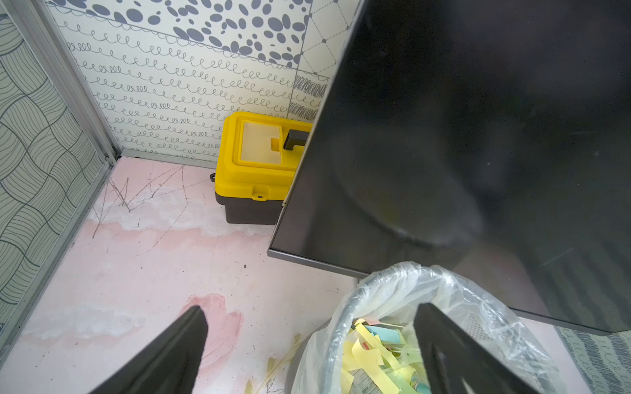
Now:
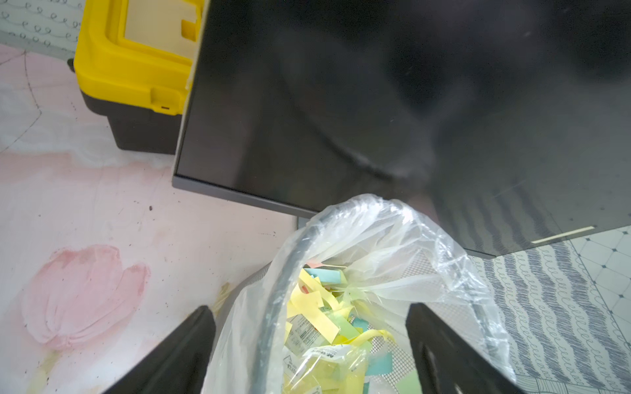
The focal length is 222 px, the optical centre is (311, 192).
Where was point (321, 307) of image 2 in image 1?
[381, 365]
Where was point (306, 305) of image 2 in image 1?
[367, 361]
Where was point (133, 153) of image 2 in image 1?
[235, 225]
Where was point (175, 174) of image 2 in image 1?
[270, 248]
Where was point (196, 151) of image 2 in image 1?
[284, 235]
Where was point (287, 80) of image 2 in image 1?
[337, 198]
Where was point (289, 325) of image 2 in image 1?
[350, 376]
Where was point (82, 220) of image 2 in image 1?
[204, 275]
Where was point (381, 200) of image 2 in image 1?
[419, 267]
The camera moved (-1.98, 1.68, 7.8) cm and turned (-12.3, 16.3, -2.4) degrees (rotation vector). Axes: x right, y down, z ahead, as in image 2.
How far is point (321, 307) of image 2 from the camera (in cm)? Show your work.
Match in image 1: (381, 365)
Lens distortion: small, but non-square pixels can throw off triangulation
Depth by eye ≈ 28.1 cm
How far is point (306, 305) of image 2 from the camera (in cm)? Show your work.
Match in image 1: (367, 361)
Lens distortion: small, but non-square pixels can throw off triangulation
Depth by eye ≈ 27.5 cm
